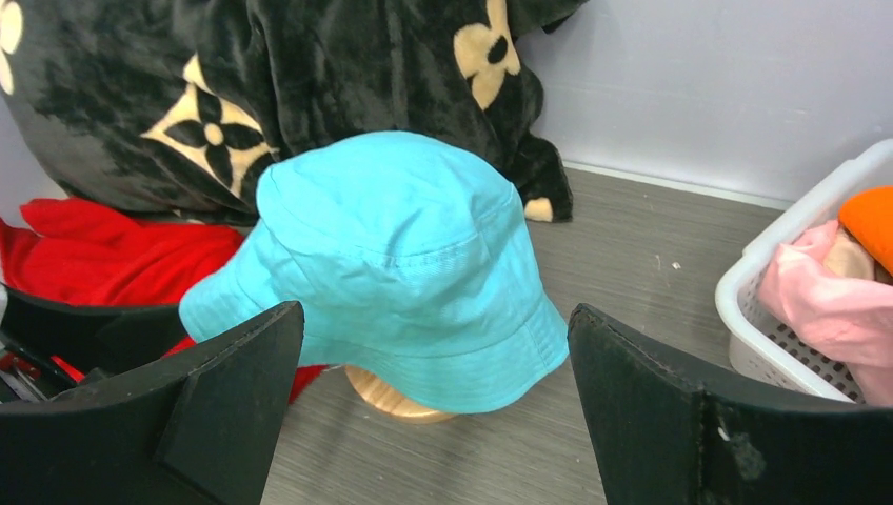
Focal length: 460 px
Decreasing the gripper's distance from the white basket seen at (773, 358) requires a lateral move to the right.
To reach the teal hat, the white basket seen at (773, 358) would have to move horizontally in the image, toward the left.
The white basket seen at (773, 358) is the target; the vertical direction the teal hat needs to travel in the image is down.
